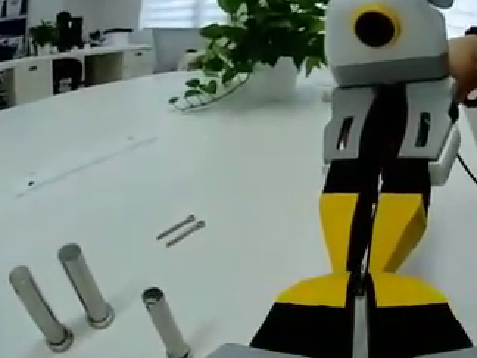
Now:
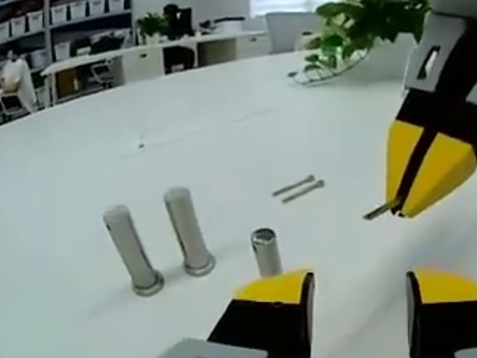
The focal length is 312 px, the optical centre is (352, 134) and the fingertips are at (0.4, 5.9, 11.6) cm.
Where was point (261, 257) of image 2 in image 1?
[155, 316]
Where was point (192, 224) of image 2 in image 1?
[87, 279]
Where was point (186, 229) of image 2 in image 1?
[83, 284]
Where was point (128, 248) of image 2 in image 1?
[35, 306]
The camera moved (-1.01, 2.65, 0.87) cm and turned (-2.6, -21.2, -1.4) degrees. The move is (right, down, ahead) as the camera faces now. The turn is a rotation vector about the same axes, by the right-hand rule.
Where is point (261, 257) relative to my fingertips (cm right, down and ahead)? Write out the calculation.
In image 1: (155, 316)
Lens distortion: too large to triangulate
Depth ≈ 15.1 cm
Right of the camera ≈ -4.8 cm
Down from the camera ≈ 6.5 cm
From the fingertips = (right, down, depth) − fingertips = (-4.8, 6.5, 15.1) − (0.4, 5.9, 11.6) = (-5.2, 0.6, 3.5) cm
Between the fingers? no
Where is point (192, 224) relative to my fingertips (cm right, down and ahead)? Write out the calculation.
In image 1: (87, 279)
Lens distortion: too large to triangulate
Depth ≈ 18.3 cm
Right of the camera ≈ -10.8 cm
Down from the camera ≈ 6.0 cm
From the fingertips = (right, down, depth) − fingertips = (-10.8, 6.0, 18.3) − (0.4, 5.9, 11.6) = (-11.2, 0.1, 6.7) cm
Between the fingers? no
